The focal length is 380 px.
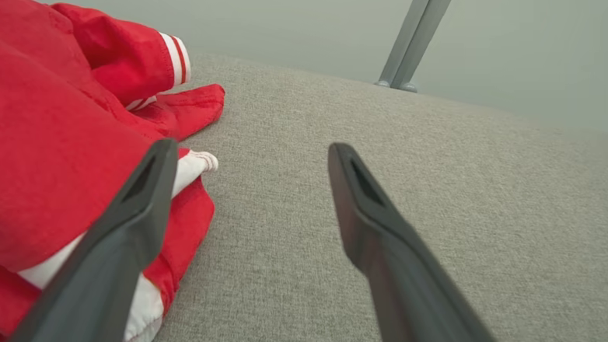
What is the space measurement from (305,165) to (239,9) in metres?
0.42

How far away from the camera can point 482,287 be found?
25.6 cm

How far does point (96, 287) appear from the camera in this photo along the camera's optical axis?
0.216 feet

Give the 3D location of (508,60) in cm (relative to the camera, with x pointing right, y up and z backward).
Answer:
(38.3, 21.1, -76.3)

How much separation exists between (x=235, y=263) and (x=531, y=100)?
81.4cm

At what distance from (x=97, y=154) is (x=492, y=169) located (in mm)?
332

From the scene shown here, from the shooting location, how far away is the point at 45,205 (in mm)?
111

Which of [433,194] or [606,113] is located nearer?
[433,194]

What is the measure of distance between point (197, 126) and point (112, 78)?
0.07 meters

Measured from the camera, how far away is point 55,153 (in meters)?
0.12

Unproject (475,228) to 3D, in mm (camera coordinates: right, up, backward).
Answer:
(119, -39, -294)

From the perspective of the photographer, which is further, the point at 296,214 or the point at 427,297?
the point at 296,214

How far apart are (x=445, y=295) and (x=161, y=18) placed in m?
0.62

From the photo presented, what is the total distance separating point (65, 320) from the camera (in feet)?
0.19

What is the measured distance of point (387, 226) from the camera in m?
0.09

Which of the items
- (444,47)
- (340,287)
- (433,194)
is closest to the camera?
(340,287)

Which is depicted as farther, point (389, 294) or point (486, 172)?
point (486, 172)

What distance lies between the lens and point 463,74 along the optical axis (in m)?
0.78

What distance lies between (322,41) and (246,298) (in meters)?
0.57

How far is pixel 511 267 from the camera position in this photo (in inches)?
10.87

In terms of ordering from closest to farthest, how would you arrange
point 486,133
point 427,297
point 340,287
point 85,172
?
point 427,297 < point 85,172 < point 340,287 < point 486,133

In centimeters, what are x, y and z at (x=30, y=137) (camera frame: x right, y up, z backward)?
(-9.1, 1.1, -11.3)

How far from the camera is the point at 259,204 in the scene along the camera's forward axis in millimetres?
250
